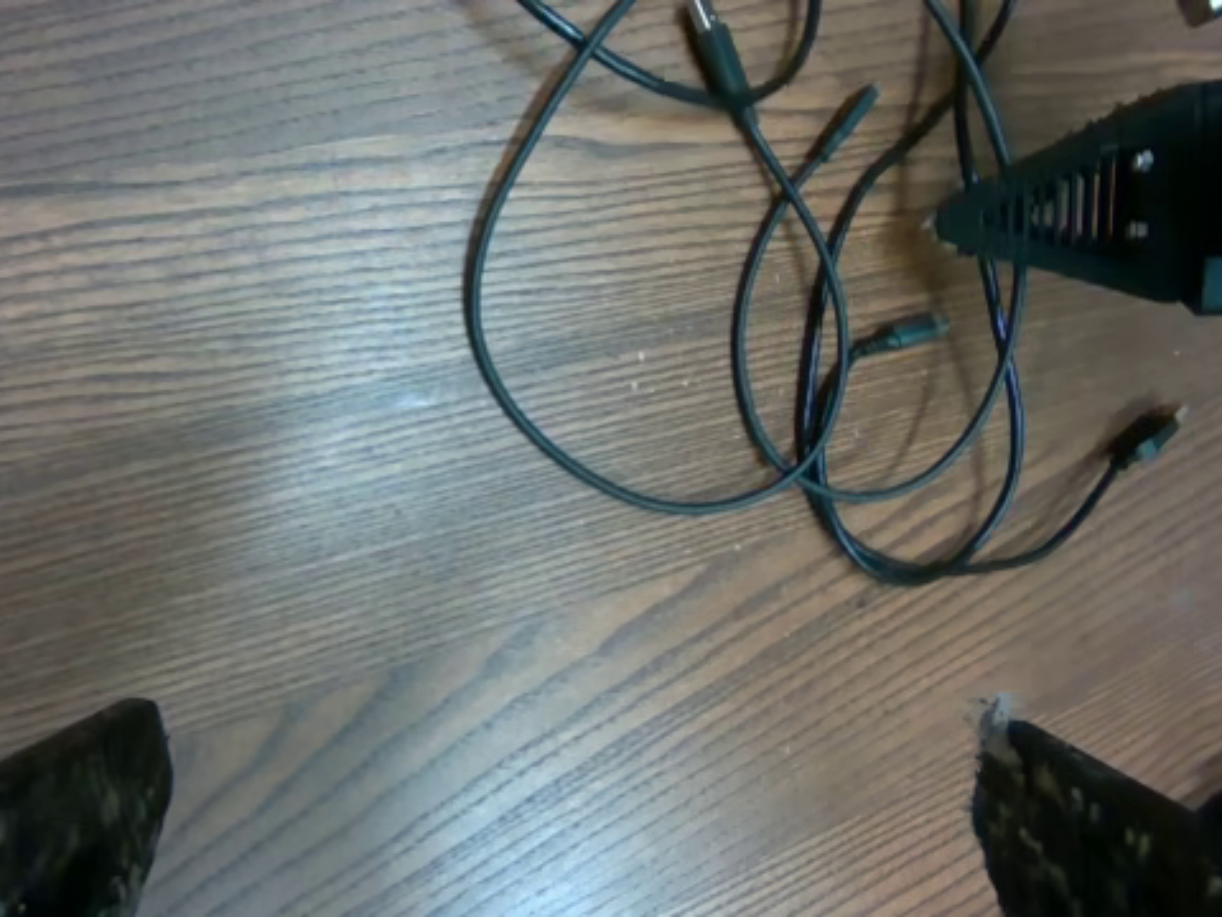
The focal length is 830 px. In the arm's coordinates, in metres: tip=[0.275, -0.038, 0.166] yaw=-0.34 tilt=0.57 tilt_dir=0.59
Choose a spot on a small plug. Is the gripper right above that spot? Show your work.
Small plug: pixel (1139, 444)
Going straight down, the gripper lands at: (379, 561)
Gap right in the image ~ 0.340 m
Gap up in the image ~ 0.042 m
Image right, in the arm's axes = (cos(yaw), sin(yaw)) = (cos(-0.34), sin(-0.34)) = (0.943, -0.333)
Image up, in the arm's axes = (-sin(yaw), cos(yaw)) = (0.333, 0.943)
Move = gap right * image right + gap up * image up = 0.340 * (0.943, -0.333) + 0.042 * (0.333, 0.943) = (0.335, -0.074) m
New position = tip + move = (0.275, -0.038) + (0.335, -0.074) = (0.610, -0.112) m
Length of the move = sqrt(0.335**2 + (-0.074)**2) = 0.343 m
Lined up (within 0.02 m)? 0.343 >= 0.02, so no
